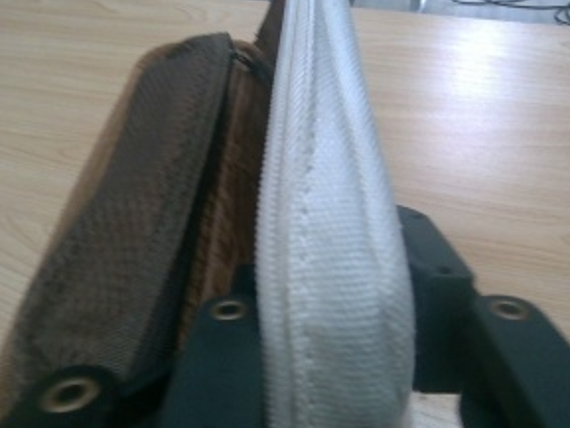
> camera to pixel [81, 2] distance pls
39.5 cm
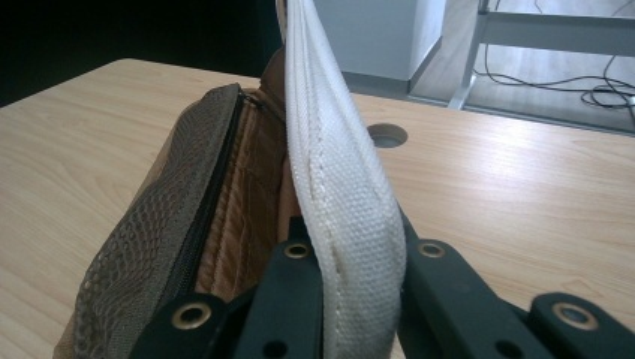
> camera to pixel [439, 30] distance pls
209.5 cm
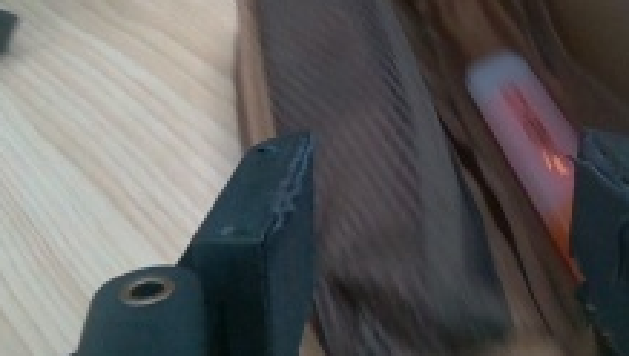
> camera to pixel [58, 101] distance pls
29.6 cm
